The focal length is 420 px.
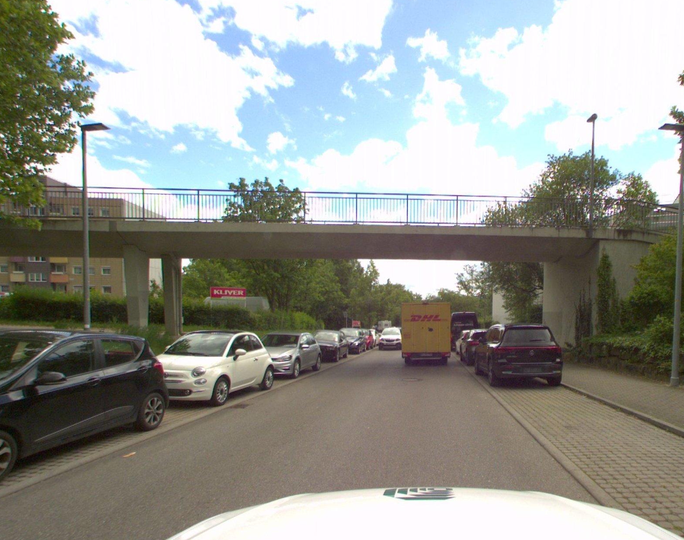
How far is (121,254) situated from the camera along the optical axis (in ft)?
70.2

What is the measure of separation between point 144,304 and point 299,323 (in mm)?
20221

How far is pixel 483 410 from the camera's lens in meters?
7.36

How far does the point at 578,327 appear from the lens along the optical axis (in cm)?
1703

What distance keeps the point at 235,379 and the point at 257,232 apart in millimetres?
8554

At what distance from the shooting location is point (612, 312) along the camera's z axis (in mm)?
15704

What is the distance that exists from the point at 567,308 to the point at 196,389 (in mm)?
16736

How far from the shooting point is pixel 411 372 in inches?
582

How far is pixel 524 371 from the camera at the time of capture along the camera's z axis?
9.62 meters

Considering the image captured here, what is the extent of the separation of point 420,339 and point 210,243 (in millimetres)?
9133

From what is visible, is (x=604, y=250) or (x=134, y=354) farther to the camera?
(x=604, y=250)

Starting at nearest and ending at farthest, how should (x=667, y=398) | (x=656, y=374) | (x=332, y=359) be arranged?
(x=667, y=398)
(x=656, y=374)
(x=332, y=359)

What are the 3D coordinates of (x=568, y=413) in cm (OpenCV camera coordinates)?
(382, 237, 642)

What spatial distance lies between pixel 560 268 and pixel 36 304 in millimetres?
27100

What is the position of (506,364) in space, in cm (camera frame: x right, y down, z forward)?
(406, 226, 978)

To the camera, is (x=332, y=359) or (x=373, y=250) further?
(x=332, y=359)

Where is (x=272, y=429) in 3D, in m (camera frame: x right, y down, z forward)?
(-1.05, 2.45, 6.59)

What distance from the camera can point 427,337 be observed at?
17145 millimetres

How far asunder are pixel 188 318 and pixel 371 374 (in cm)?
1475

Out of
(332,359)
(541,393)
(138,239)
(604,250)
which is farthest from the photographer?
(332,359)

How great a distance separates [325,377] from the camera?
46.4 ft

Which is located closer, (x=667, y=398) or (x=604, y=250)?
(x=667, y=398)

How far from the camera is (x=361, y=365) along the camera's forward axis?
1830 cm
